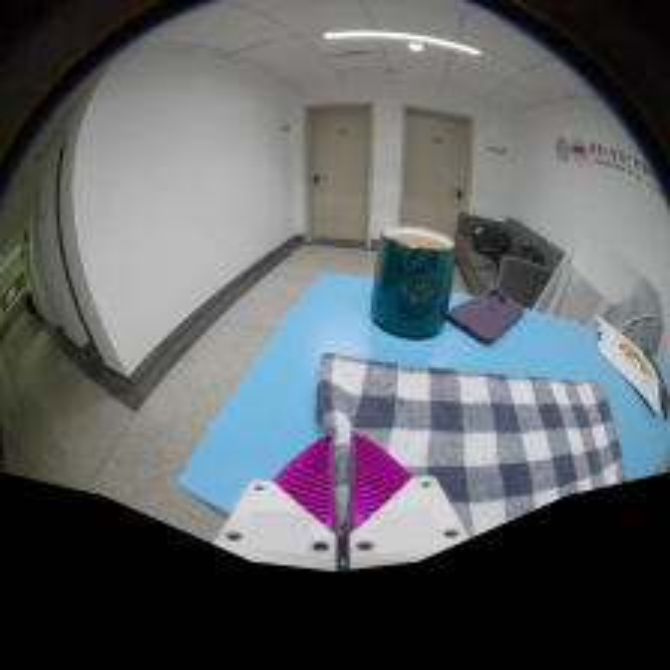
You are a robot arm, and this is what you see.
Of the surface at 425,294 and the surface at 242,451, the surface at 242,451 is lower.
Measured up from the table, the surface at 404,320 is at 1 in.
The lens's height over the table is 8 in.
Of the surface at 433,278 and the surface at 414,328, the surface at 414,328 is lower.
